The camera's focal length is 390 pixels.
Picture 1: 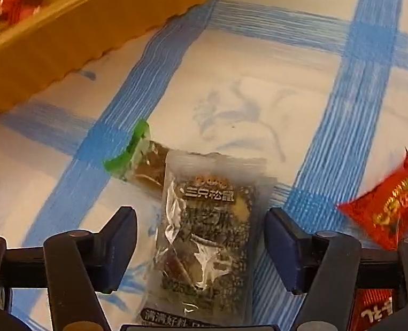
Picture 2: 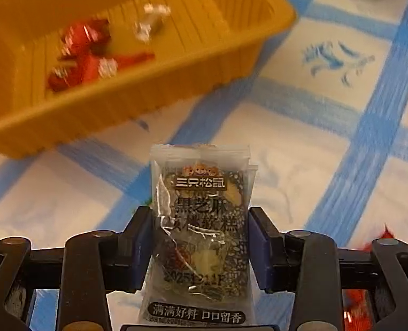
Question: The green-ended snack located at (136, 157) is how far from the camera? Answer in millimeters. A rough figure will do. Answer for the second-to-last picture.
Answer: About 206 mm.

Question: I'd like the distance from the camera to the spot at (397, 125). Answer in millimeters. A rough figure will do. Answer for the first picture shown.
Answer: About 181 mm.

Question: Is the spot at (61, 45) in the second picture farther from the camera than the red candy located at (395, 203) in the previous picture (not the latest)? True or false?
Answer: True.

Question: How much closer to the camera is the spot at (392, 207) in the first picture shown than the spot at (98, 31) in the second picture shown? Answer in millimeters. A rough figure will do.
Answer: 186 mm.

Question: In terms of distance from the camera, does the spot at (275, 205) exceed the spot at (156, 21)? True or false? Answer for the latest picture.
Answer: False.

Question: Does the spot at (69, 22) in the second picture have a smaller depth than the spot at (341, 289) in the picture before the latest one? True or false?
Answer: False.

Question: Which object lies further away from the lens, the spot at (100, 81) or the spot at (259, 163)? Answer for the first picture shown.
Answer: The spot at (100, 81).

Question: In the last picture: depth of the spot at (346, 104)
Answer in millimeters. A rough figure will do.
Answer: About 281 mm.

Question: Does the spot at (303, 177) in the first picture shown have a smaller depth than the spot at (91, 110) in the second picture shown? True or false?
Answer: True.

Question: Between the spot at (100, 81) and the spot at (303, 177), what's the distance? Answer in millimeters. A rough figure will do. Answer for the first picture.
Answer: About 138 mm.

